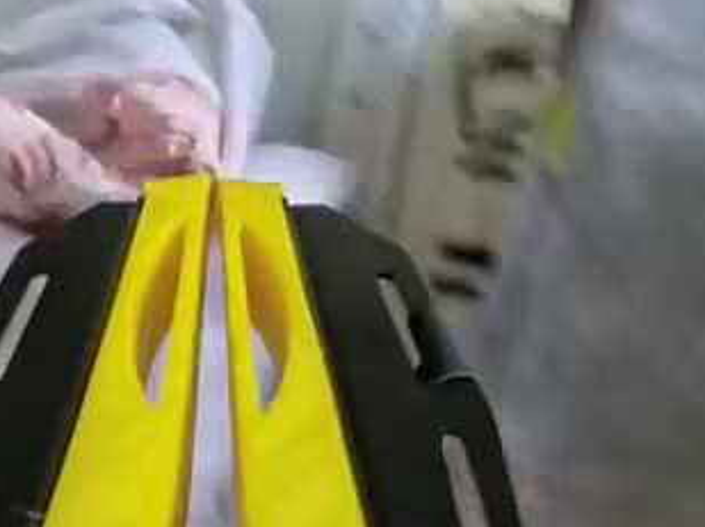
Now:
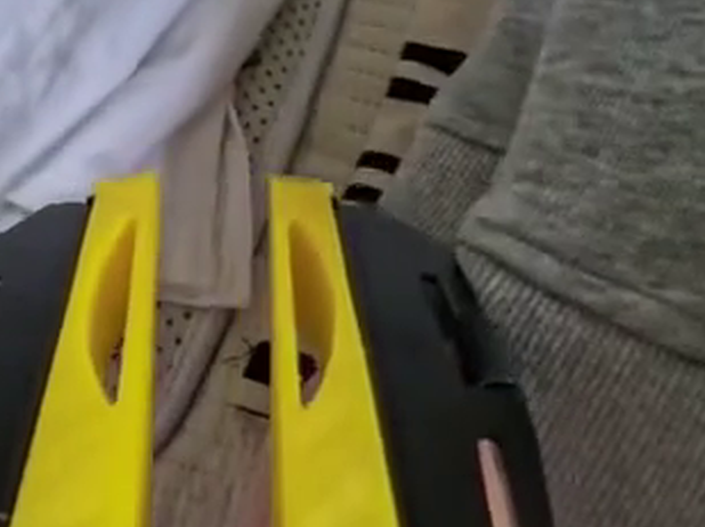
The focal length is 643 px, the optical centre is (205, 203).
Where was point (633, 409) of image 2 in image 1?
out of view
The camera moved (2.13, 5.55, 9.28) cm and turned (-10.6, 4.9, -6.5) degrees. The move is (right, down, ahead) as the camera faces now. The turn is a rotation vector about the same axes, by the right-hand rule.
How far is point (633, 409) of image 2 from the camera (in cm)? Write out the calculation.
In image 1: out of view, so can't triangulate
Depth by eye ≈ 13.4 cm
